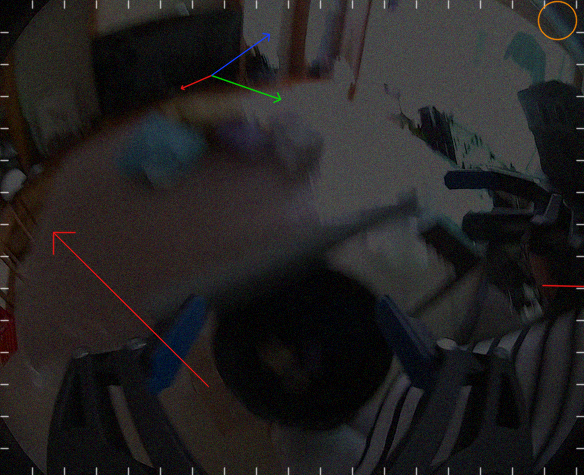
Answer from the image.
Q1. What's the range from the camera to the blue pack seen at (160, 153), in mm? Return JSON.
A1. {"value_mm": 219}

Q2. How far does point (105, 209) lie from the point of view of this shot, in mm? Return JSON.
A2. {"value_mm": 208}

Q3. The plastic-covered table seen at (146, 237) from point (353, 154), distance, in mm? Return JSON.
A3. {"value_mm": 303}

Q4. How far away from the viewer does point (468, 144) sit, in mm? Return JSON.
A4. {"value_mm": 1524}

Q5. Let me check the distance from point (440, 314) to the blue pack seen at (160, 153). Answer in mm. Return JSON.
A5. {"value_mm": 1294}

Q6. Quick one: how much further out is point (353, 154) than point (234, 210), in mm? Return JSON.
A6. {"value_mm": 100}

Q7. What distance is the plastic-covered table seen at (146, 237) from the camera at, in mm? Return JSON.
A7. {"value_mm": 190}

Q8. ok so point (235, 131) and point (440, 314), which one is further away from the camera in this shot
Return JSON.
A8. {"value": "point (440, 314)"}

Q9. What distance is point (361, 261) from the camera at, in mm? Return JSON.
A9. {"value_mm": 1169}

